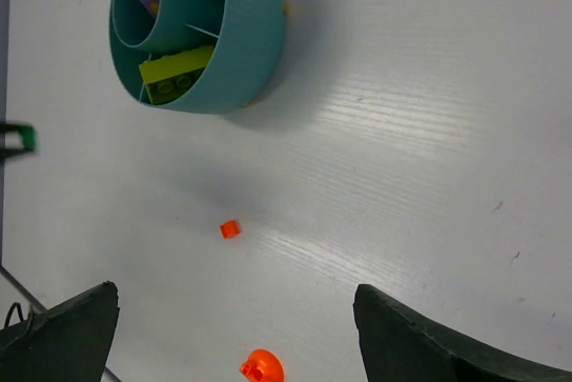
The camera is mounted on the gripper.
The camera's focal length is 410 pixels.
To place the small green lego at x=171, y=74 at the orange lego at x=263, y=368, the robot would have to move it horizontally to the right in the image.
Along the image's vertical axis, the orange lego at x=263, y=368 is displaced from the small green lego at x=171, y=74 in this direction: down.
